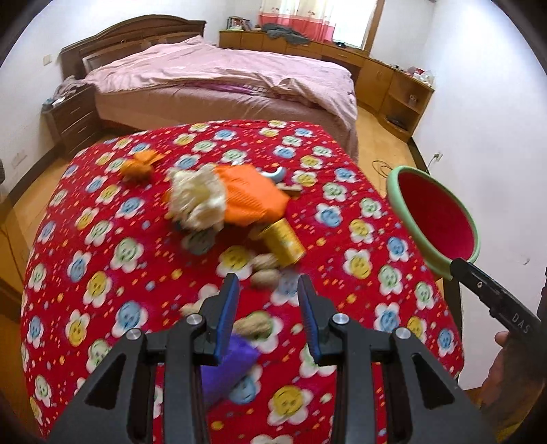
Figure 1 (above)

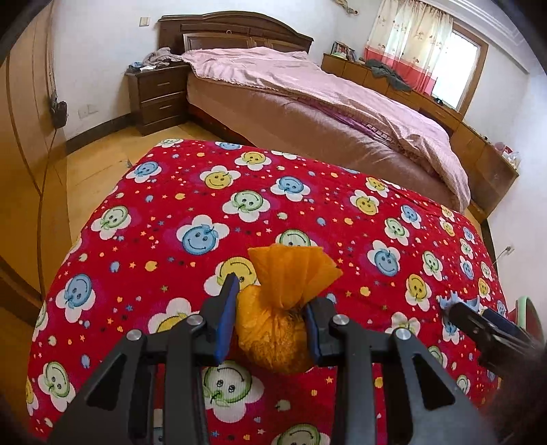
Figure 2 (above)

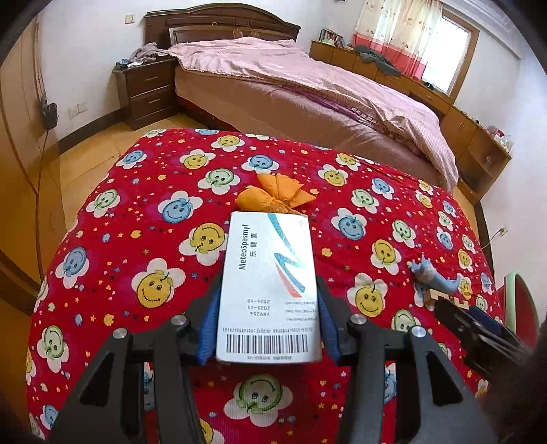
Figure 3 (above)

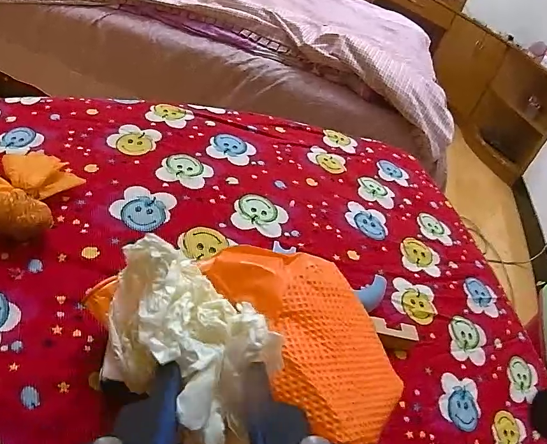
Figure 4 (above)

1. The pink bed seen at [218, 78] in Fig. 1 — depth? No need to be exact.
831 millimetres.
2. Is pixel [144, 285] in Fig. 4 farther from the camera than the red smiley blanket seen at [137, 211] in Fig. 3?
No.
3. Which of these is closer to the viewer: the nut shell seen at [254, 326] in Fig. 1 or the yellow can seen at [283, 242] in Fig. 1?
The nut shell.
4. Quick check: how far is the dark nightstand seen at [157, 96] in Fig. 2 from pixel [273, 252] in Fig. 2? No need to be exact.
1631 millimetres.
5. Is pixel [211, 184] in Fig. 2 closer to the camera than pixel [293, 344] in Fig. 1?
No.
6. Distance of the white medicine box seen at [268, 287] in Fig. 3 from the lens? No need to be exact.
102 millimetres.
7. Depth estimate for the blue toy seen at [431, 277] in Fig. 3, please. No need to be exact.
152 millimetres.
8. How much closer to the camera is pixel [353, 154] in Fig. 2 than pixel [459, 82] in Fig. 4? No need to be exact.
1846 millimetres.
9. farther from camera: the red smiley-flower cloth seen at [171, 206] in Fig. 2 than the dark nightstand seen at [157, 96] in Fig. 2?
No.
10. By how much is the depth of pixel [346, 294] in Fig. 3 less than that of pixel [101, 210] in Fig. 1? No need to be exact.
70 millimetres.
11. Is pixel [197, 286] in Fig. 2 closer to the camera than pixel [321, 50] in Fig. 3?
Yes.
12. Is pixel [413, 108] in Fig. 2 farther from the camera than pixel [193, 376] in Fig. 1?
Yes.
